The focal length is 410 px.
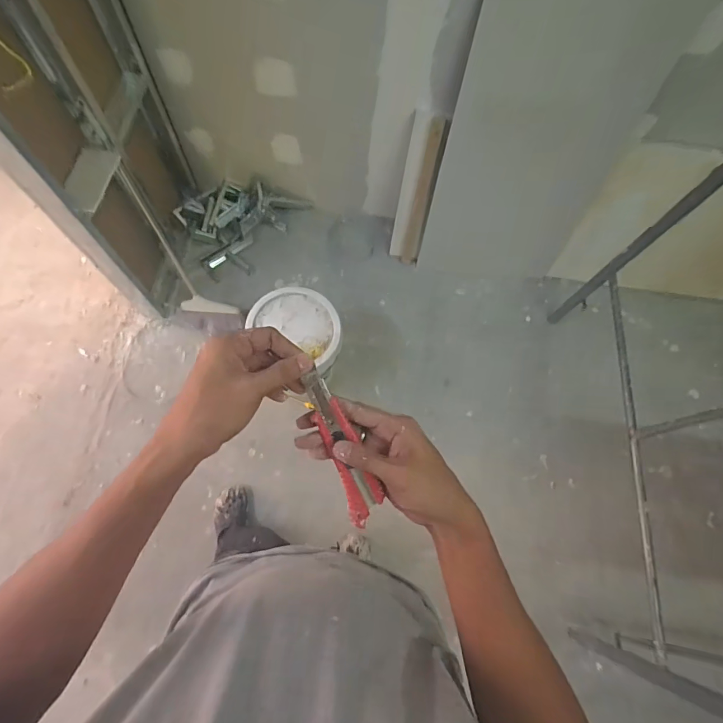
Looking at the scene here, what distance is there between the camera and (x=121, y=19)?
1.11 meters

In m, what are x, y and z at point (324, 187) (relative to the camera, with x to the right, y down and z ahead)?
(-0.146, -0.693, 1.641)

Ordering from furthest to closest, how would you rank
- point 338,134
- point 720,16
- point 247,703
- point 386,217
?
point 386,217 → point 338,134 → point 720,16 → point 247,703

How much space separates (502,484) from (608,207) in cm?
105.7

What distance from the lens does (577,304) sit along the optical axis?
4.993 ft

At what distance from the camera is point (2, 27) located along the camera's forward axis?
0.83 metres

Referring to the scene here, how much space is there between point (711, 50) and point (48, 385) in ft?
7.50

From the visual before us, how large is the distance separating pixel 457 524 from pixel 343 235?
148.9 cm

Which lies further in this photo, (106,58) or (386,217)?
(386,217)

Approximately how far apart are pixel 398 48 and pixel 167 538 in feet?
5.56

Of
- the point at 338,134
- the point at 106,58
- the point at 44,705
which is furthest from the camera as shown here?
the point at 338,134

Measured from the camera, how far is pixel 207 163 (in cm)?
160.8

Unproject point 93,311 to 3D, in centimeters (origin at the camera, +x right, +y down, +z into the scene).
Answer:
(-102.4, -19.2, 157.9)

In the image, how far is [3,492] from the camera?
135.4cm

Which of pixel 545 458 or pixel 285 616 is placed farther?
pixel 545 458

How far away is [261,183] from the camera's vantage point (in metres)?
1.64

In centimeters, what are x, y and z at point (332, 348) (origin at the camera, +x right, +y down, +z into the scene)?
(-8.9, -4.0, 124.5)

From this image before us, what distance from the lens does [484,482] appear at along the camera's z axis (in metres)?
1.48

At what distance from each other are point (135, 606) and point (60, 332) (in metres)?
1.01

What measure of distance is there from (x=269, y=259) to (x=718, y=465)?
175.2 centimetres

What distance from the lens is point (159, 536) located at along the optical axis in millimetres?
1405

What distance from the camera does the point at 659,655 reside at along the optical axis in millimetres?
945

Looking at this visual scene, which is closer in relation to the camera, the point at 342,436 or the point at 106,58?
the point at 342,436
